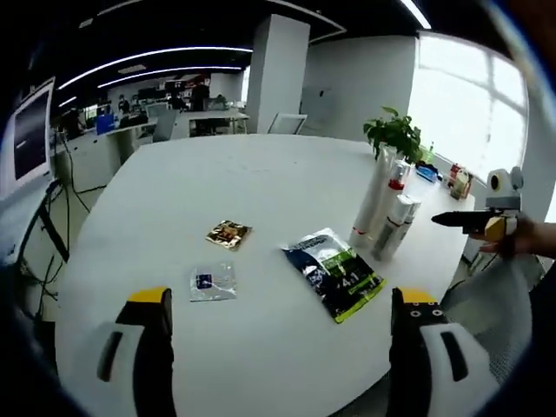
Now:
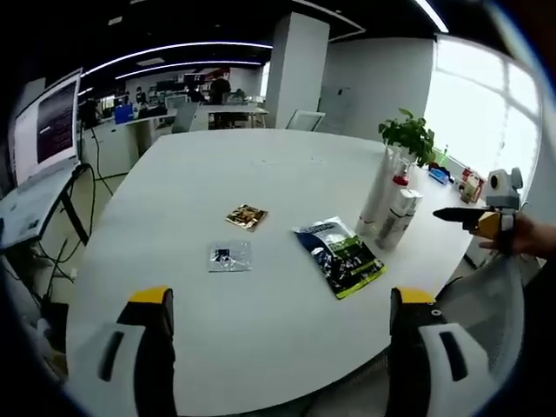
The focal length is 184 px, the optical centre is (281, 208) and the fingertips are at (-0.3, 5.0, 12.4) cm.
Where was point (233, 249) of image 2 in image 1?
[215, 274]
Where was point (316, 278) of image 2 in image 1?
[310, 301]
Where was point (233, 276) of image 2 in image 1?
[217, 305]
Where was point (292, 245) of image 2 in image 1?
[281, 264]
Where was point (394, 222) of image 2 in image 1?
[392, 232]
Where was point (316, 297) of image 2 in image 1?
[312, 321]
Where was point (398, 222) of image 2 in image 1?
[396, 231]
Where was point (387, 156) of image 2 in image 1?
[383, 160]
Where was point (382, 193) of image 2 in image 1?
[377, 200]
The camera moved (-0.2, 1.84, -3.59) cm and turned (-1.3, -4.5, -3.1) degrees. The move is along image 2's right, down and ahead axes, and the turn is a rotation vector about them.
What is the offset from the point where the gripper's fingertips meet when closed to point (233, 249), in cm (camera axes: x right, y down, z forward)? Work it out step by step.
In image 1: (215, 274)
Lens distortion: too large to triangulate
Depth by eye ≈ 28.8 cm
Right of the camera ≈ -7.9 cm
Down from the camera ≈ 6.8 cm
Offset = (right, down, depth) − fingertips = (-7.9, 6.8, 28.8) − (-0.3, 5.0, 12.4) = (-7.6, 1.8, 16.4) cm
Between the fingers? no
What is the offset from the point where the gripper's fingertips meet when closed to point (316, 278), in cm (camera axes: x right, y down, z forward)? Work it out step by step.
In image 1: (310, 301)
Lens distortion: too large to triangulate
Depth by eye ≈ 26.1 cm
Right of the camera ≈ 5.3 cm
Down from the camera ≈ 10.7 cm
Offset = (right, down, depth) − fingertips = (5.3, 10.7, 26.1) − (-0.3, 5.0, 12.4) = (5.6, 5.7, 13.7) cm
Between the fingers? no
